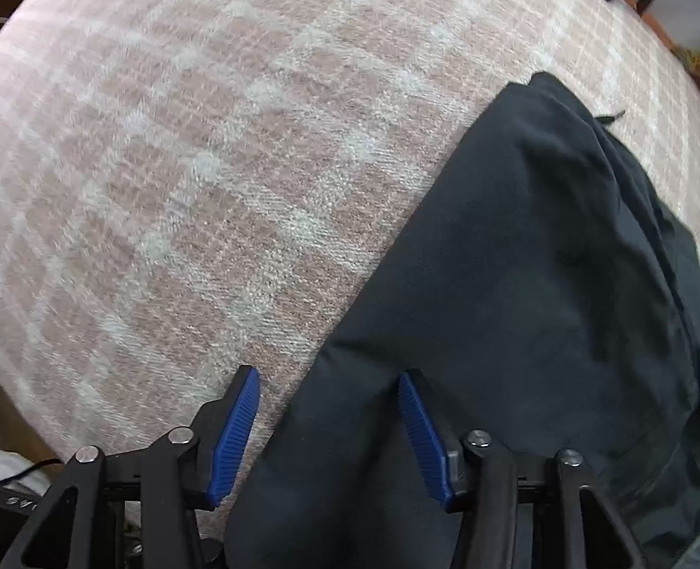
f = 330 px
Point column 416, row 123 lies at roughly 12 cm from the camera.
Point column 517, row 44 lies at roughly 13 cm from the camera.
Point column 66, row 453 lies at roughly 11 cm from the camera.
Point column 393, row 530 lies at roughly 11 cm from the camera.
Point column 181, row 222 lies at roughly 12 cm from the camera.
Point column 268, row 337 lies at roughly 12 cm from the camera.
